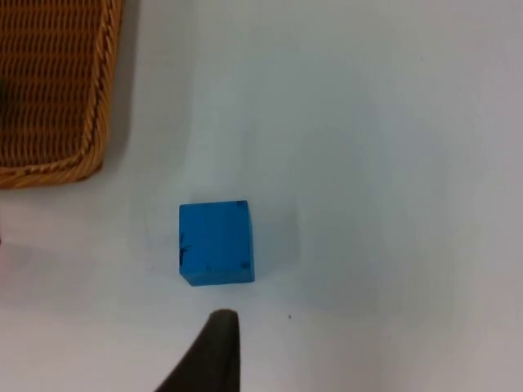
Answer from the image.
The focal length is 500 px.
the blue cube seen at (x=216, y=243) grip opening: 0.050 m
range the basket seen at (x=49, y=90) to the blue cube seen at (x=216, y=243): 0.216 m
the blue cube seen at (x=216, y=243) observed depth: 0.342 m
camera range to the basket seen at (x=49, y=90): 0.432 m
